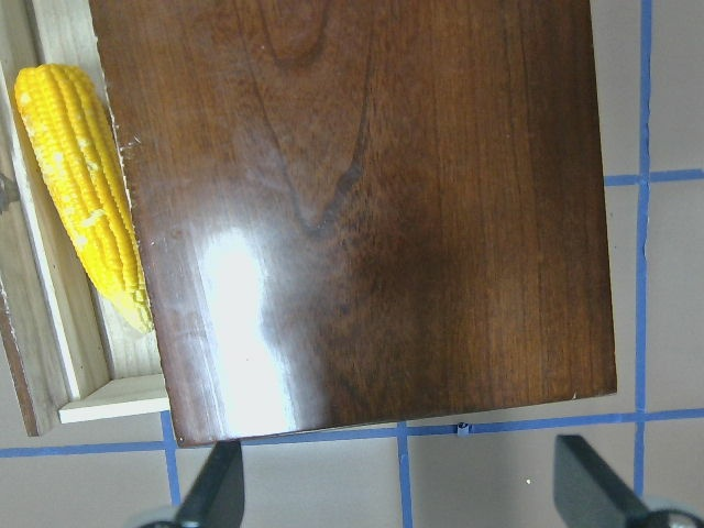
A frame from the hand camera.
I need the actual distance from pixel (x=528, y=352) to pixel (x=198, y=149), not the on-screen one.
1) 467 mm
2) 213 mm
2)
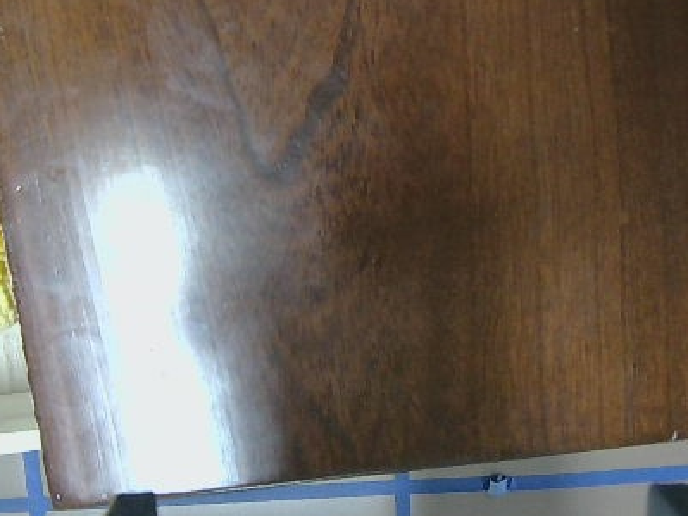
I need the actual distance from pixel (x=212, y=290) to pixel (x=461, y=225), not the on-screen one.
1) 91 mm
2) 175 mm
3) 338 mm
1)
